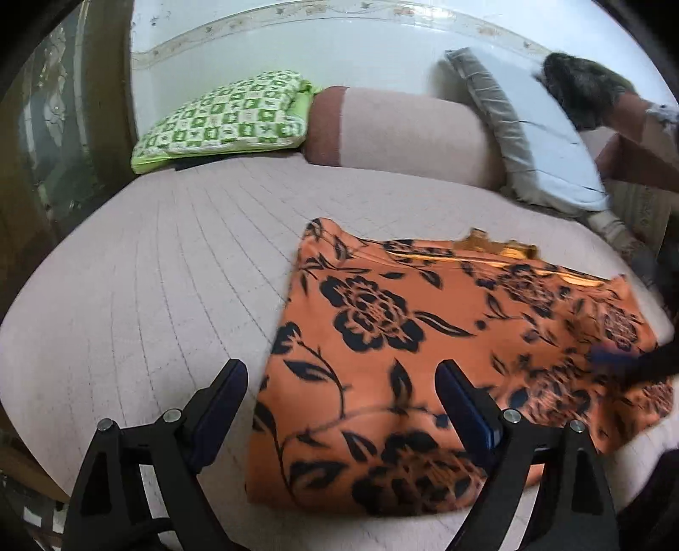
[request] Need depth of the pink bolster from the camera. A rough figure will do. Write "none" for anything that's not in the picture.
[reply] 22 inches
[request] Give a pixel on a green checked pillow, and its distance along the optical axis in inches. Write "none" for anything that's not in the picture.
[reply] (220, 114), 20 inches
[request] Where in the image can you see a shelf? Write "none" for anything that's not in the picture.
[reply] none
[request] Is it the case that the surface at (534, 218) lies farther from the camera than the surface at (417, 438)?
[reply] Yes
